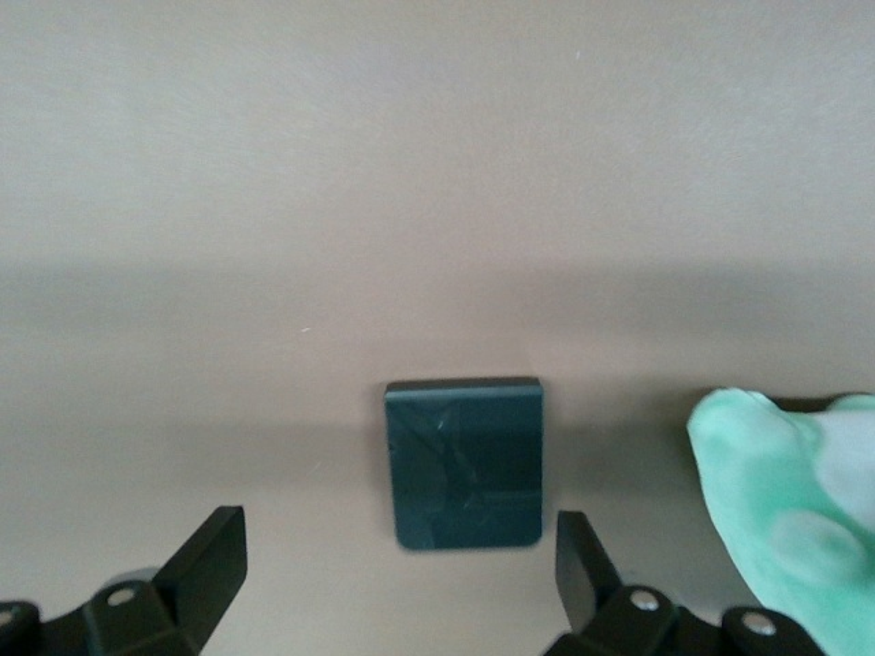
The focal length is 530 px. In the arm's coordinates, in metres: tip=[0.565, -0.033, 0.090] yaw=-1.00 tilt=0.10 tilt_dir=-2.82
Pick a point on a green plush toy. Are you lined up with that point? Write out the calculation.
Green plush toy: pixel (788, 477)
Going straight down, the gripper lands at: (420, 418)
Error right in the picture ≈ 0.137 m
Error up in the picture ≈ -0.001 m
Picture right, in the arm's axes = (cos(yaw), sin(yaw)) = (cos(-1.00), sin(-1.00)) = (0.540, -0.841)
Picture up, in the arm's axes = (-sin(yaw), cos(yaw)) = (0.841, 0.540)
Move = error right * picture right + error up * picture up = 0.137 * (0.540, -0.841) + (-0.001) * (0.841, 0.540) = (0.073, -0.116) m
Target = tip + move = (0.565, -0.033) + (0.073, -0.116) = (0.638, -0.149) m
Distance to move = sqrt(0.073^2 + (-0.116)^2) = 0.137 m
Lined up (within 0.02 m)? 0.137 >= 0.02, so no
